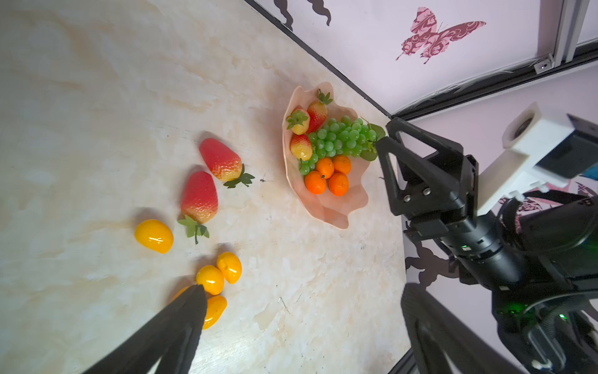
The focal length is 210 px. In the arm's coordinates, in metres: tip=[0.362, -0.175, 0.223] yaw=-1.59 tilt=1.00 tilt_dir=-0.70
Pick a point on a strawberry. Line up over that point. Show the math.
Strawberry: pixel (200, 197)
Going straight down, the gripper lands at: (173, 261)
Gap right in the picture ≈ 0.012 m
Gap up in the picture ≈ 0.068 m
Picture right, in the arm's axes = (cos(yaw), sin(yaw)) = (cos(-1.59), sin(-1.59)) = (-0.019, -1.000)
Picture up, in the arm's axes = (-sin(yaw), cos(yaw)) = (1.000, -0.019)
Move = gap right × picture right + gap up × picture up = 0.012 × (-0.019, -1.000) + 0.068 × (1.000, -0.019) = (0.068, -0.013) m
Target = tip + move = (0.362, -0.175) + (0.068, -0.013) = (0.430, -0.188) m
Distance to move = √(0.068² + (-0.013)²) = 0.069 m
Lined up before the move (within 0.02 m)? 0.069 ≥ 0.02, so no
